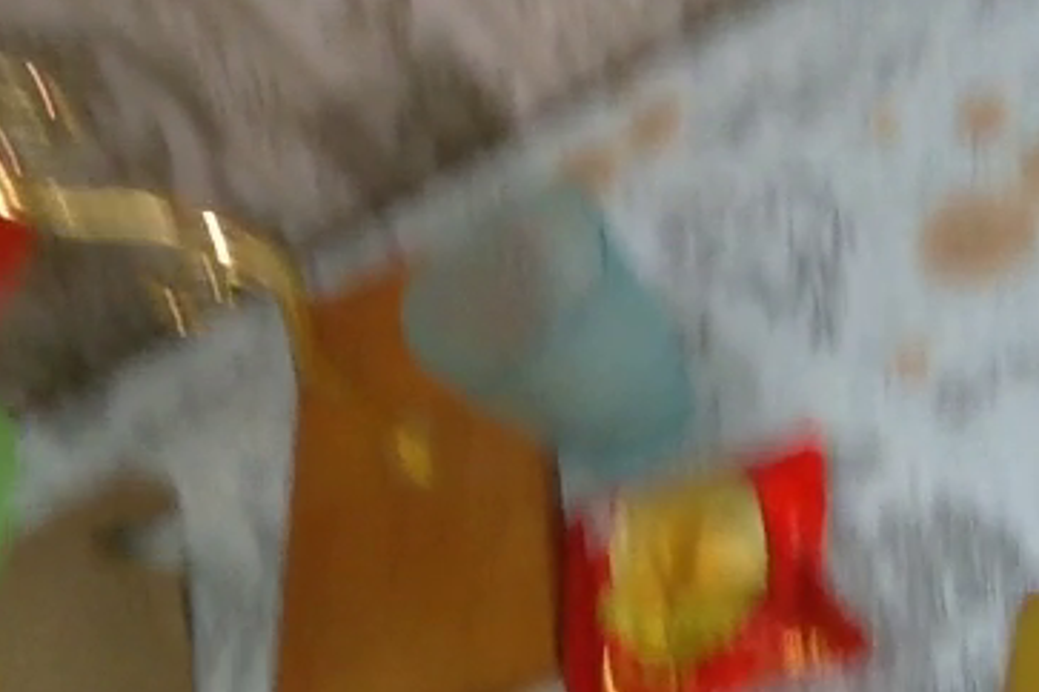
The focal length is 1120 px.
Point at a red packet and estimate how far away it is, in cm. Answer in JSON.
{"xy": [699, 604], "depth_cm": 34.7}
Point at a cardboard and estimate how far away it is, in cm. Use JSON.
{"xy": [419, 590], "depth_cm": 41.0}
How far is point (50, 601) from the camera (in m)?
0.519
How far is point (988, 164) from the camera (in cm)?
40.9
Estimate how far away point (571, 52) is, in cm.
54.4
